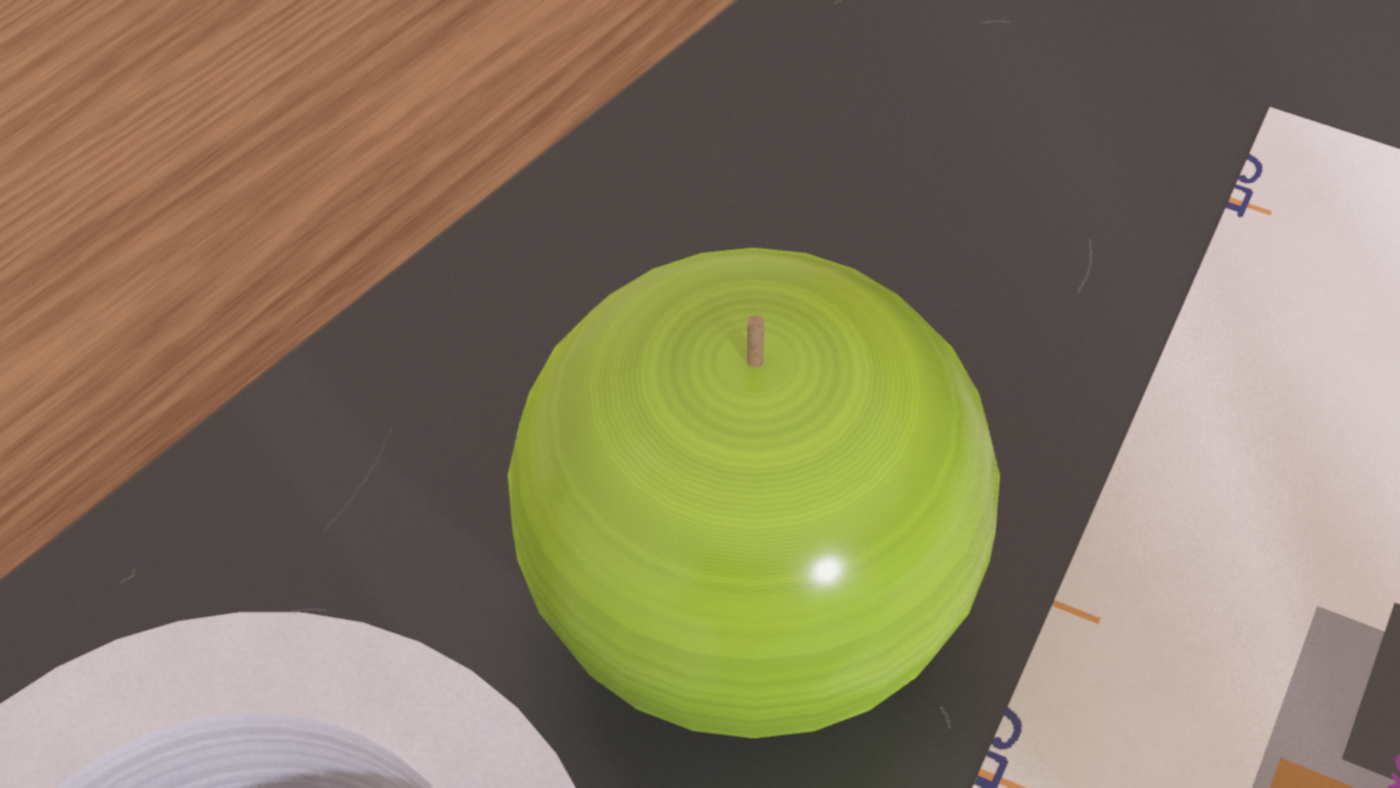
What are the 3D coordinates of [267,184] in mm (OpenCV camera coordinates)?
(-328, -159, 1638)

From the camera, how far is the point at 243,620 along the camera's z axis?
33.4 cm

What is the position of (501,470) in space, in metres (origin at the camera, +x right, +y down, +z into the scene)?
(-0.037, 0.014, 0.406)

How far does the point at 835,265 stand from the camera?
0.35 metres

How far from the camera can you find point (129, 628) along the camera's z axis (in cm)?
38.7

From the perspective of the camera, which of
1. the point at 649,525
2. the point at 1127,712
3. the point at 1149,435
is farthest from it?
the point at 1149,435

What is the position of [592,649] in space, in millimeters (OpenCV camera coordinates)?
(-17, 40, 339)

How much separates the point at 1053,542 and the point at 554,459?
0.11 m

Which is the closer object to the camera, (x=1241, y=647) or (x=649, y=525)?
(x=649, y=525)

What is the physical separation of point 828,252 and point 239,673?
6.28 inches

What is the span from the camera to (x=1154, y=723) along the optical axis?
0.37 meters

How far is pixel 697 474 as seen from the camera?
1.053 feet

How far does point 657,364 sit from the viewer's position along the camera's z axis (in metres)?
0.33

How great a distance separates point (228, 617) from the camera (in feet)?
1.09

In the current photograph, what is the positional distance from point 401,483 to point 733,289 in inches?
3.78

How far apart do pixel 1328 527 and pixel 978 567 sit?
0.09 metres

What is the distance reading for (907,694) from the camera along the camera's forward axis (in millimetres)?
378

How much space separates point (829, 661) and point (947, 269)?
4.94 inches

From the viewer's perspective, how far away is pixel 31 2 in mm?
1751

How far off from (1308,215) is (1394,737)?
4.56 inches

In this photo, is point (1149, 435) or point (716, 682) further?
point (1149, 435)

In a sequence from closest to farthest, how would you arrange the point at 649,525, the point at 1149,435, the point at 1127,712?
the point at 649,525 → the point at 1127,712 → the point at 1149,435
